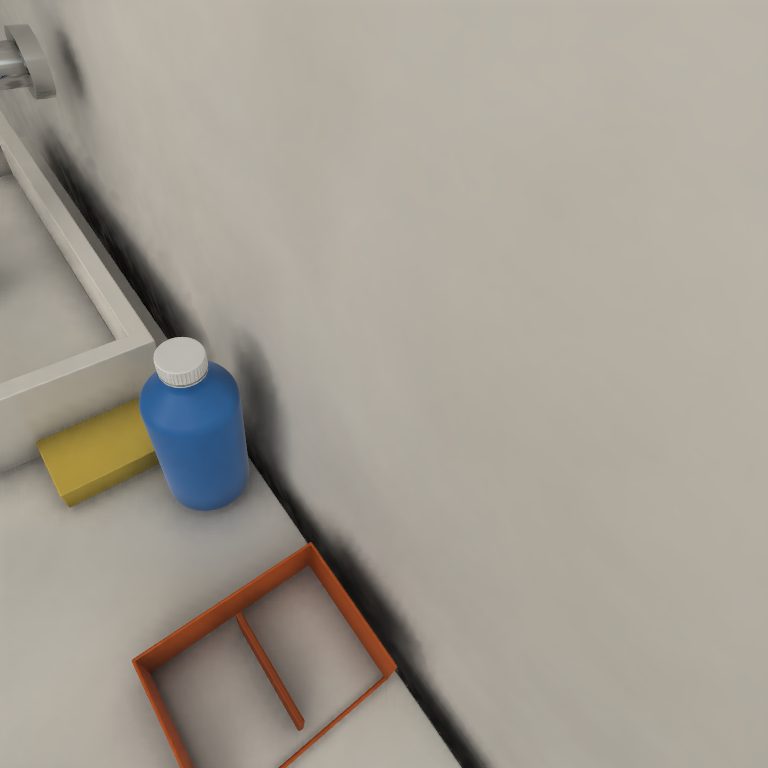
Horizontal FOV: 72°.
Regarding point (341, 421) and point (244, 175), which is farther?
point (341, 421)

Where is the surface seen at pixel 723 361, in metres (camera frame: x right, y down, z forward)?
(0.100, -0.007, 0.155)

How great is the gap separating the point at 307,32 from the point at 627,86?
0.163m

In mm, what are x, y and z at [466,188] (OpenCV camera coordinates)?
(32, -77, 206)

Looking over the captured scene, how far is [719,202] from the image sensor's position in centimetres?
13.8

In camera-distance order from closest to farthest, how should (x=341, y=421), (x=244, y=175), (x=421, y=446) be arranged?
(x=421, y=446), (x=244, y=175), (x=341, y=421)

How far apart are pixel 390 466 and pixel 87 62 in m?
0.528

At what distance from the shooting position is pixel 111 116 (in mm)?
559

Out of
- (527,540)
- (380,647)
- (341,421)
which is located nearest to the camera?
(527,540)

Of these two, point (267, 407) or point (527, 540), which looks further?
point (267, 407)

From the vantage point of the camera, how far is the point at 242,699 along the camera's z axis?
488mm

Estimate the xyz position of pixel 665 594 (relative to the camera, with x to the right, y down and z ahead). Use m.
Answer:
(0.114, 0.086, 0.214)

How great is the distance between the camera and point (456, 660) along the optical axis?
1.420 feet

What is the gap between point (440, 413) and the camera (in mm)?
291

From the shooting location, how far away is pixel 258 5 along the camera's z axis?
0.867 feet

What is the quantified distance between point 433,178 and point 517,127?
0.048 meters

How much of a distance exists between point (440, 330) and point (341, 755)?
42.3 centimetres

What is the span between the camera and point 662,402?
0.177 meters

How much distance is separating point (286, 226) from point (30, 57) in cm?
43.3

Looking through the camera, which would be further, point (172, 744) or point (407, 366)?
point (172, 744)

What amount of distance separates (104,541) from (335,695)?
0.286m

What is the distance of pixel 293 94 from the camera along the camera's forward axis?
27.3 cm

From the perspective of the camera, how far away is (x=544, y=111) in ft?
0.547
